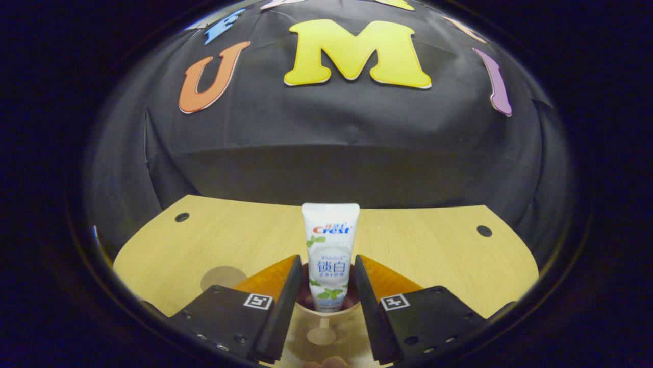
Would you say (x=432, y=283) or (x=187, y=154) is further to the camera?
(x=187, y=154)

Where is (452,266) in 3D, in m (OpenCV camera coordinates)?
(0.241, 0.139, 0.220)

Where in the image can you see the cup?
[326,319]

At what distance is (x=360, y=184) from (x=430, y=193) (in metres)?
0.21

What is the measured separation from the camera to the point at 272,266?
0.383 feet

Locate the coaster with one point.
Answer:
[223, 277]

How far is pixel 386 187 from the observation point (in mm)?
433

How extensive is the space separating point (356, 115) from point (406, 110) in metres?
0.12

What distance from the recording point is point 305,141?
0.40 metres

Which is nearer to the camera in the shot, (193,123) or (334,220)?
(334,220)

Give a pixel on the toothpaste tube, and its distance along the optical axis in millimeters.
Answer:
(330, 245), 110 millimeters

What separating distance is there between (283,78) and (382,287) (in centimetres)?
51.3

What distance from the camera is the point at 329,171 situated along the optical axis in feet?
1.43

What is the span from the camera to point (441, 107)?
0.921 ft

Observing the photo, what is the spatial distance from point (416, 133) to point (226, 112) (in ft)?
1.77

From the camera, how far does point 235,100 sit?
0.37m

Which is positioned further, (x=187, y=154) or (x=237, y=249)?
(x=187, y=154)

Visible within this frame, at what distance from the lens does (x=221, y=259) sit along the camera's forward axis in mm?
263

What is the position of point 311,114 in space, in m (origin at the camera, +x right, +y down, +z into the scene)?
(-0.030, -0.242, 0.371)

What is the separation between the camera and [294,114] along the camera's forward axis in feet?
1.24
